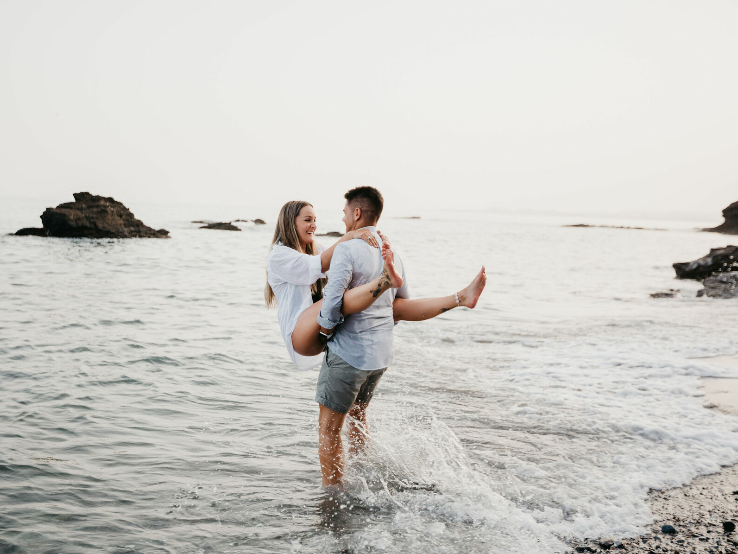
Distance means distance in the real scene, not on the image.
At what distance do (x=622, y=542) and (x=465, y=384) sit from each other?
414 centimetres

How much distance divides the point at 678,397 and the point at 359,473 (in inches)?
184

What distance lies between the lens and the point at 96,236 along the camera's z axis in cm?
3584

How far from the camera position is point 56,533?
3.62 meters

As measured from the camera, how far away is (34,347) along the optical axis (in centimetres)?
835

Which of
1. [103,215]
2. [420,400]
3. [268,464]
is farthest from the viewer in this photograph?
[103,215]

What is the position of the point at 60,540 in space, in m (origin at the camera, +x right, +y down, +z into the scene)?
(-2.17, 1.85, 3.54)

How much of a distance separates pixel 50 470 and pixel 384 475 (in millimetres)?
2983

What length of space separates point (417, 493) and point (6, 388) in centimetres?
547

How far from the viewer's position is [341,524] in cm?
382

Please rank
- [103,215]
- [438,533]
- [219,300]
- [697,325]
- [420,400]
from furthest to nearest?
[103,215] > [219,300] > [697,325] > [420,400] > [438,533]

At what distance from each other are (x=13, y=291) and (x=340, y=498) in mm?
13019

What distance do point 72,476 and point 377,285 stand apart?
3285 millimetres

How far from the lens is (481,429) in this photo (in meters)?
5.83

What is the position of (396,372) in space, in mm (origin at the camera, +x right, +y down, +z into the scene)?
(439, 1535, 8238)

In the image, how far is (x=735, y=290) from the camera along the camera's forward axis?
17.8 meters

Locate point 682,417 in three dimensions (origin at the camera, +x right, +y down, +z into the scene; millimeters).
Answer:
(3590, 1616, 6020)

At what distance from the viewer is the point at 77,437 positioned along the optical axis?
5.22 m

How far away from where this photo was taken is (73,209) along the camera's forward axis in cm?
3563

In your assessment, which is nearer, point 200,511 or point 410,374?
point 200,511

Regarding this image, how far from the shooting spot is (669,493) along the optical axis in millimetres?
4295

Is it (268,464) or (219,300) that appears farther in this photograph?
(219,300)

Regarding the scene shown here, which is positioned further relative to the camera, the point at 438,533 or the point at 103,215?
the point at 103,215
